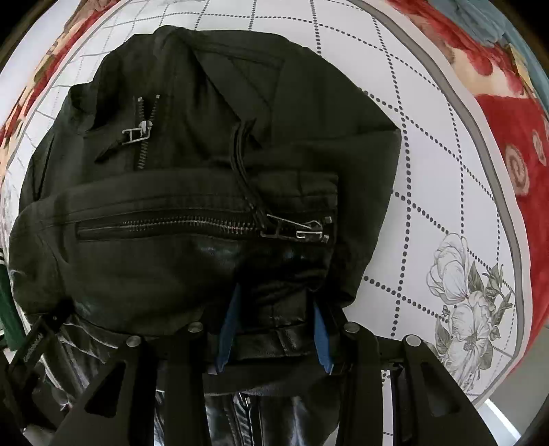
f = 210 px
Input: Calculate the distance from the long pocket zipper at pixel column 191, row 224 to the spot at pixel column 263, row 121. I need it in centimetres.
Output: 6.6
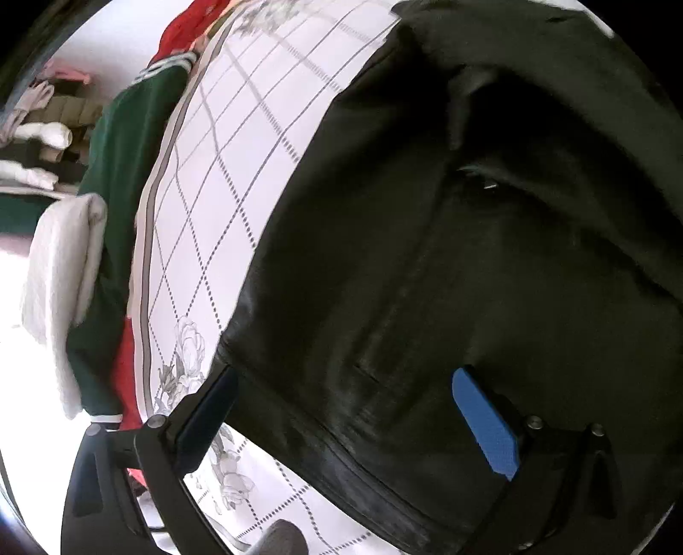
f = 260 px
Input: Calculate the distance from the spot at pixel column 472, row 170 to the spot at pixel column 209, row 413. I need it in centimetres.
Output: 15.4
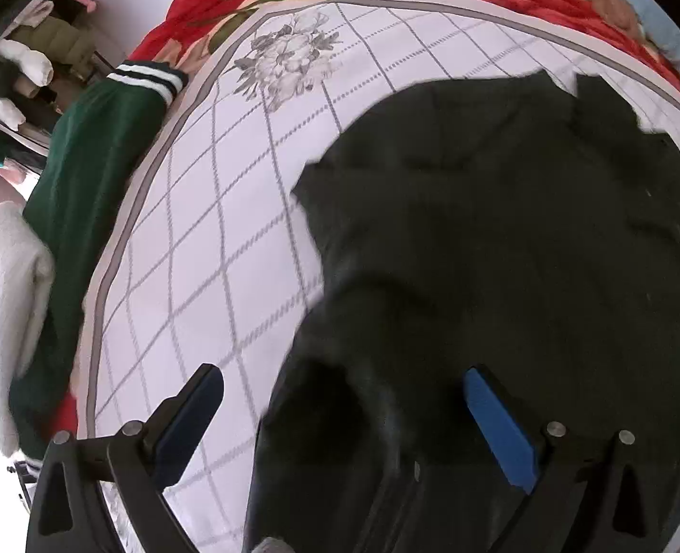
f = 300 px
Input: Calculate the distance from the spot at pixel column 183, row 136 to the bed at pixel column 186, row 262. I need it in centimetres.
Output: 16.0
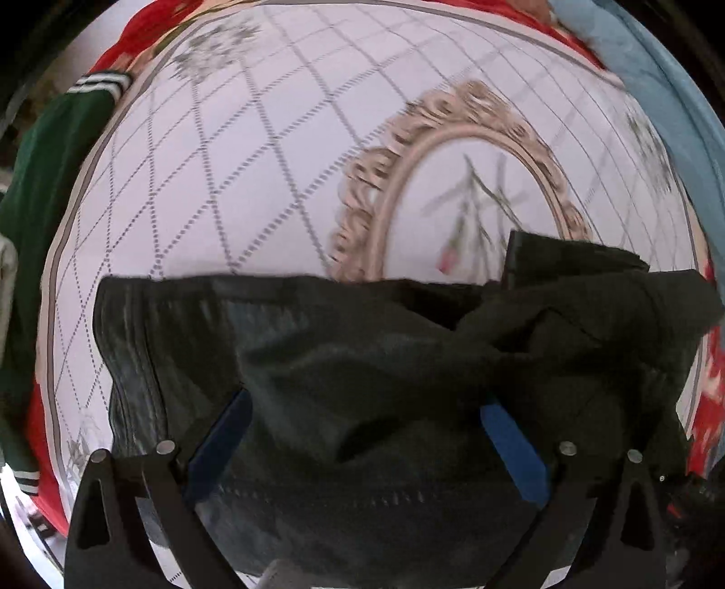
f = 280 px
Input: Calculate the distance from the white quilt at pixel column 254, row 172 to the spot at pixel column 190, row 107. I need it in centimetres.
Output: 14.1
